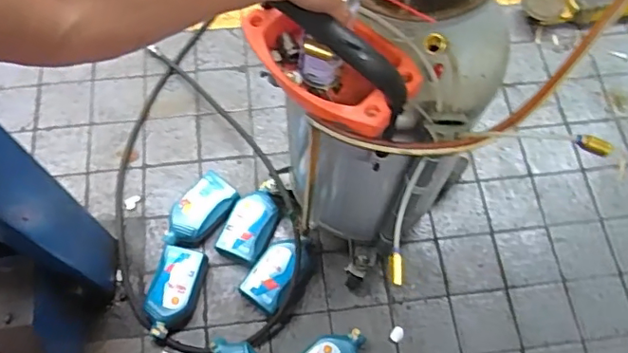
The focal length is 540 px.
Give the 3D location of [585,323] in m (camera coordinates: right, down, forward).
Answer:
(0.633, 0.342, 1.259)

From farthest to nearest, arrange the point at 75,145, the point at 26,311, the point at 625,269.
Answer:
the point at 75,145
the point at 625,269
the point at 26,311

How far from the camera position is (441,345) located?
4.228 ft

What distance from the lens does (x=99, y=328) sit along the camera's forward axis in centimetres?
135.9

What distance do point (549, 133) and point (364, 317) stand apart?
2.289ft

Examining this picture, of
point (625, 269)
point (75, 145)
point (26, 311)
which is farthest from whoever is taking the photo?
point (75, 145)

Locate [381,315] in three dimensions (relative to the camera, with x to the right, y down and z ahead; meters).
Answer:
(0.166, 0.341, 1.325)

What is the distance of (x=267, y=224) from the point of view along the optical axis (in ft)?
4.521

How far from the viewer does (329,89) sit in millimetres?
753

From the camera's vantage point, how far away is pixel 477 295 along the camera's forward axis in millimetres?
1323

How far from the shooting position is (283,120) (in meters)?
1.558

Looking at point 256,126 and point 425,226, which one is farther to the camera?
point 256,126

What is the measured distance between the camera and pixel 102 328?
135.0cm

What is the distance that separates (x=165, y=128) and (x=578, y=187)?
44.57 inches

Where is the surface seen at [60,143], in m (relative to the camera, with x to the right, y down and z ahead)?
(-0.715, -0.092, 1.523)

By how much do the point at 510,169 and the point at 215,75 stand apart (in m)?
0.895

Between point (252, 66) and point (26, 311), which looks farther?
point (252, 66)

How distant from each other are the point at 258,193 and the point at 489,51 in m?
0.761

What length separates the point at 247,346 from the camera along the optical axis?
125.7 cm

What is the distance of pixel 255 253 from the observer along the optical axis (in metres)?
1.349

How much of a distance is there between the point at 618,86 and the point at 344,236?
86.3 centimetres

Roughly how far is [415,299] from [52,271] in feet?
2.704
